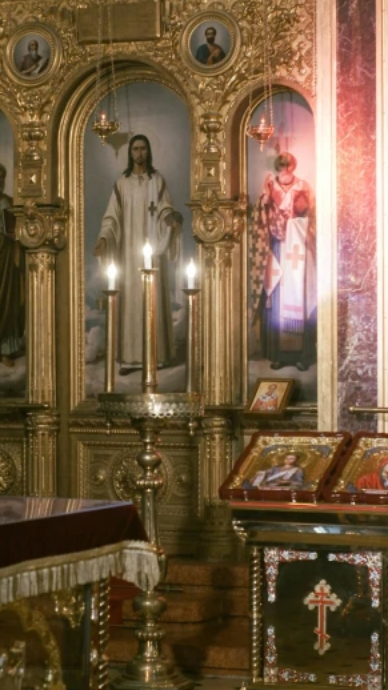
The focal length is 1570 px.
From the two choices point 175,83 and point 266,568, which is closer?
point 266,568

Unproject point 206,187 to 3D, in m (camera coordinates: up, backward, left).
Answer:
(1.08, -10.67, -0.08)

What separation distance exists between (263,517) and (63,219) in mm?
3583

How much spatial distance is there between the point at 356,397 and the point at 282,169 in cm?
173

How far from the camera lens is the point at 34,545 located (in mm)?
5624

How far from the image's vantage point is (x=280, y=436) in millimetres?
8791

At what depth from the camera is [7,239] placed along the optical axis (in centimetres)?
1134

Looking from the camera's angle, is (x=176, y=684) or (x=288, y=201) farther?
(x=288, y=201)

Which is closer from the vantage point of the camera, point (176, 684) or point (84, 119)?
point (176, 684)

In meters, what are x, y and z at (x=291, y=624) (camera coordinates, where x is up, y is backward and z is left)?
(-1.46, -8.21, -0.51)

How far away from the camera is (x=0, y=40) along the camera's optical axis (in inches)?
443

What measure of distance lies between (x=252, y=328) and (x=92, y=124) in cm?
191

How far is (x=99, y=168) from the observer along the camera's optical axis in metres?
11.2

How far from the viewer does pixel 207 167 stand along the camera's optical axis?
10686 mm

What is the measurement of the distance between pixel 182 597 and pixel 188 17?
13.0ft

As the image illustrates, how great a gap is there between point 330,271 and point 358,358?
60 centimetres

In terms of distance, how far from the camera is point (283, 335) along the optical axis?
1065 centimetres

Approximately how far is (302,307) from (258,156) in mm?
1100

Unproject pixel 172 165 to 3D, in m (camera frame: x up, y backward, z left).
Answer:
(1.26, -11.01, 0.15)

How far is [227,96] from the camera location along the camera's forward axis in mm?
10683

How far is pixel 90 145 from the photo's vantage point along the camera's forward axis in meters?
11.2
